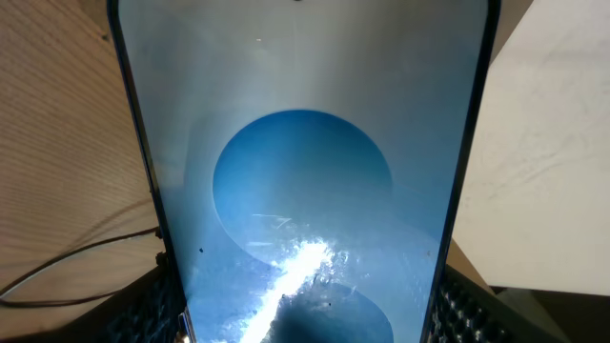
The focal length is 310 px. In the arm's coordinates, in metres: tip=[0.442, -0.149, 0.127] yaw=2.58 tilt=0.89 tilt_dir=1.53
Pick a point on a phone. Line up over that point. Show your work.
Phone: at (306, 98)
Spot straight below the gripper: (304, 281)
Gap right in the image: about 0.020 m
Gap up in the image: about 0.043 m
Image right, in the arm's axes = (cos(yaw), sin(yaw)) = (cos(2.58), sin(2.58)) = (-0.846, 0.533)
Image up, in the arm's axes = (-sin(yaw), cos(yaw)) = (-0.533, -0.846)
Move = gap right * image right + gap up * image up = 0.020 * (-0.846, 0.533) + 0.043 * (-0.533, -0.846) = (-0.040, -0.026) m
Target = tip + move = (0.442, -0.149) + (-0.040, -0.026) = (0.402, -0.175) m
Distance to move = sqrt((-0.040)^2 + (-0.026)^2) = 0.048 m
Lined up before the move (within 0.02 m)? 0.048 >= 0.02, so no
